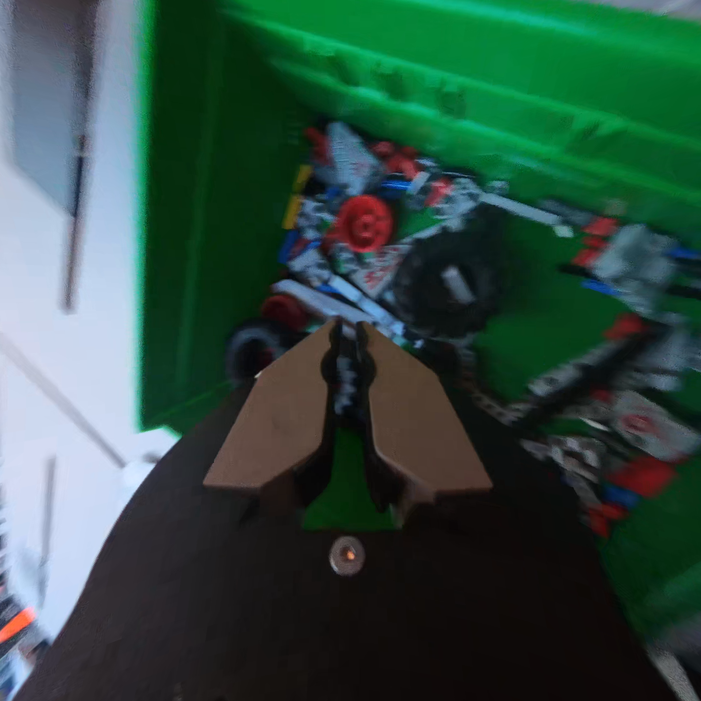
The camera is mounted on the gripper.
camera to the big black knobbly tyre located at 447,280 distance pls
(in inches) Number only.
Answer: 6
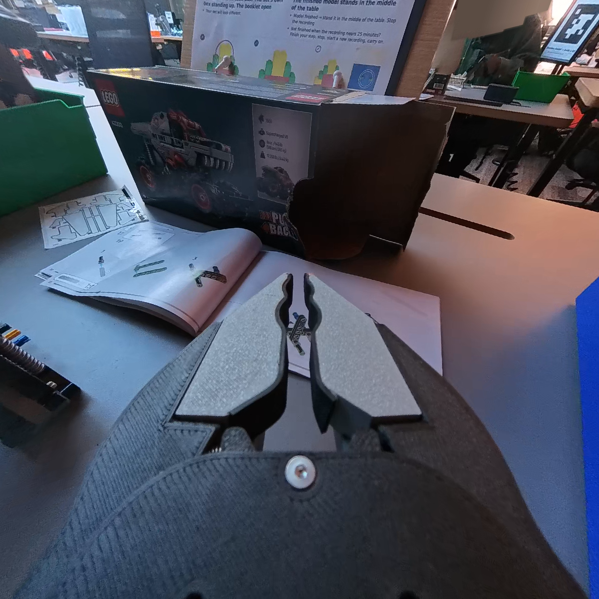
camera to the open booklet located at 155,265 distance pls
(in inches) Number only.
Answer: 9
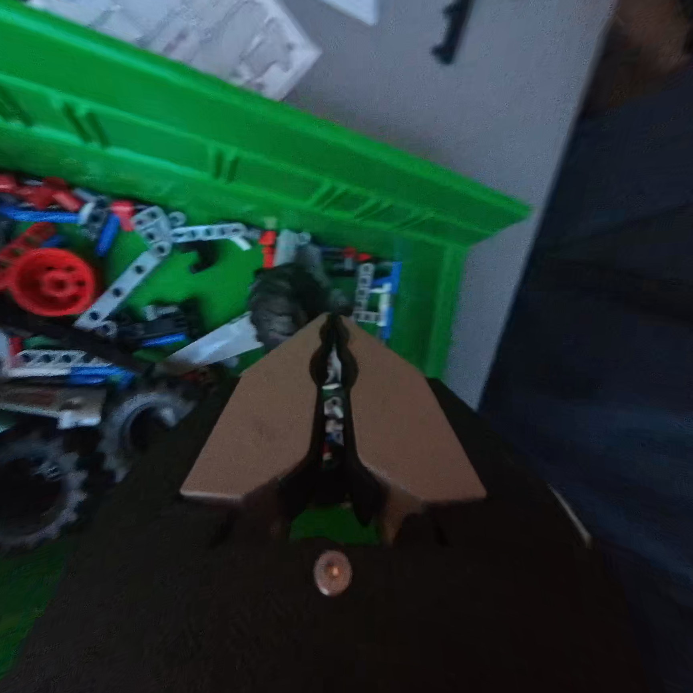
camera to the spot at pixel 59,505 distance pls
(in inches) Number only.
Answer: 6
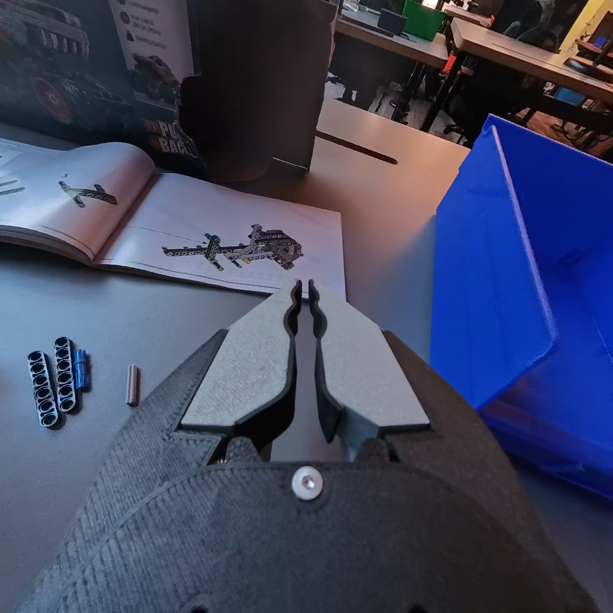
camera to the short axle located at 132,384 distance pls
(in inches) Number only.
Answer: 6
